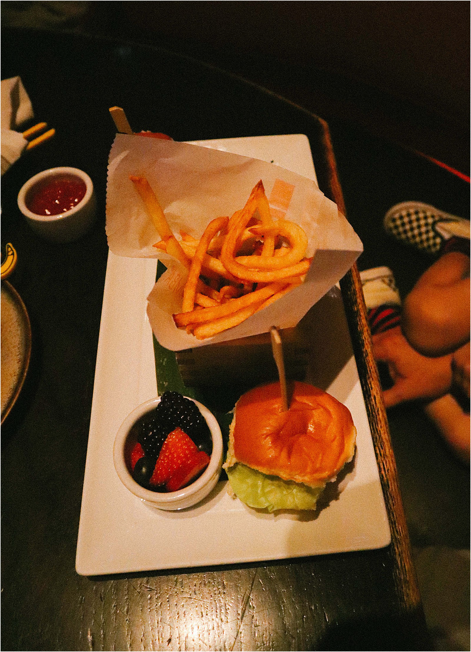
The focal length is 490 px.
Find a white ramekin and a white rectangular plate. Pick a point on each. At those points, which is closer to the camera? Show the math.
White ramekin: at (177, 495), depth ~ 29.5 cm
White rectangular plate: at (219, 516), depth ~ 32.6 cm
Comparison: 29.5 < 32.6
Answer: white ramekin
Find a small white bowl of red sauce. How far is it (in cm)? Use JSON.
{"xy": [59, 203], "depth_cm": 41.5}
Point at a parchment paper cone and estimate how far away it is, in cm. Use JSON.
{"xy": [208, 200], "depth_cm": 34.7}
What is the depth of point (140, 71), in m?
0.507
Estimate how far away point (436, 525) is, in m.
0.494
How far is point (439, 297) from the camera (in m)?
0.468
